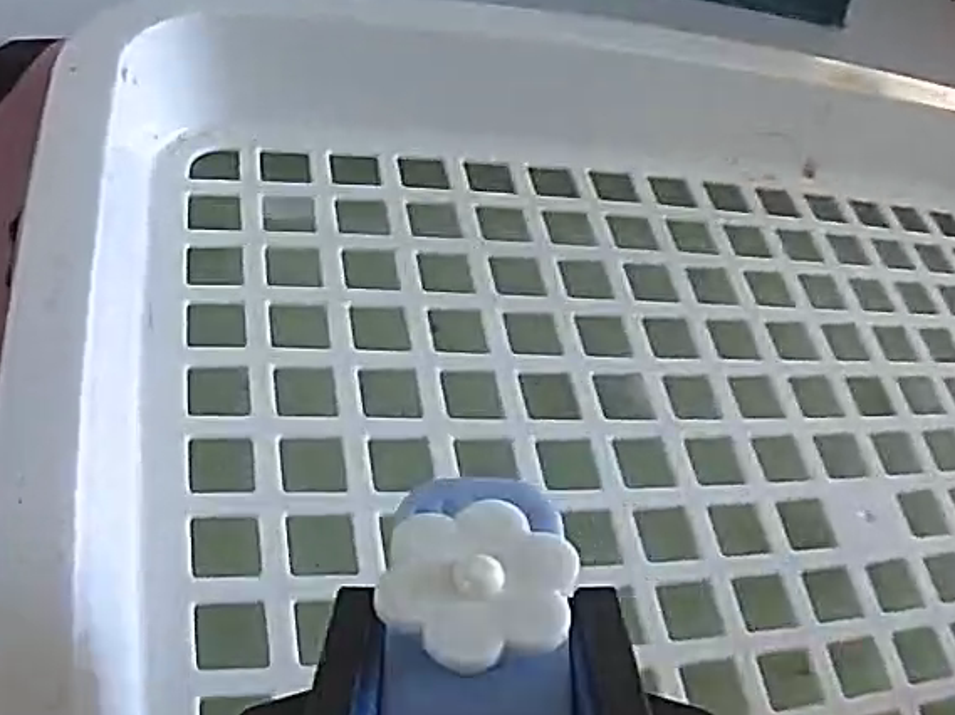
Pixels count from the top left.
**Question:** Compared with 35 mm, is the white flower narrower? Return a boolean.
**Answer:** True

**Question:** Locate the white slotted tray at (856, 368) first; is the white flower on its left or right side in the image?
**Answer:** left

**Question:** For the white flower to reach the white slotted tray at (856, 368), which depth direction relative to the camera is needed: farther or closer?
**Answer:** farther

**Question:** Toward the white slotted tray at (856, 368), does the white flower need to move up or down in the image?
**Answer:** up

